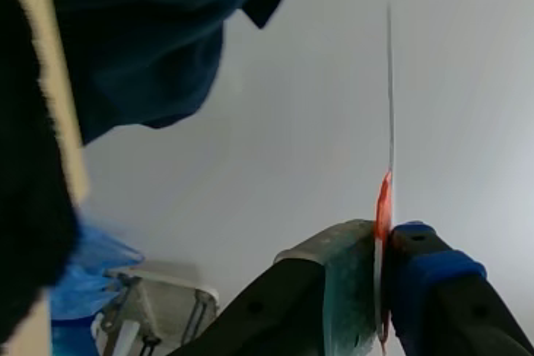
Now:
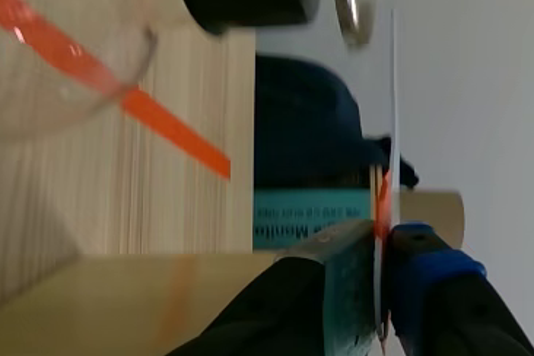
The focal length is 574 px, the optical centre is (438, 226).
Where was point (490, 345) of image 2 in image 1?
on the gripper
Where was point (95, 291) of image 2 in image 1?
out of view
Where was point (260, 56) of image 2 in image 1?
out of view
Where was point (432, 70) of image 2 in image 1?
out of view
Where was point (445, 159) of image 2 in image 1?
out of view
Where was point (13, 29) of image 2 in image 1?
out of view
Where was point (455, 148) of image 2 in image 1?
out of view
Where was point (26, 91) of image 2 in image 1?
out of view
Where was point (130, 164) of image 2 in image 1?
out of view
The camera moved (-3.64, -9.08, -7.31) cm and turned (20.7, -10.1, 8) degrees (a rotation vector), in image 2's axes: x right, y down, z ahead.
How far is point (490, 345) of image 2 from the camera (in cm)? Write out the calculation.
In image 1: it moves with the camera, so can't triangulate
Estimated depth: about 8.1 cm
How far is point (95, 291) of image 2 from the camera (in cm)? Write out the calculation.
In image 1: out of view, so can't triangulate
Estimated depth: about 23.4 cm
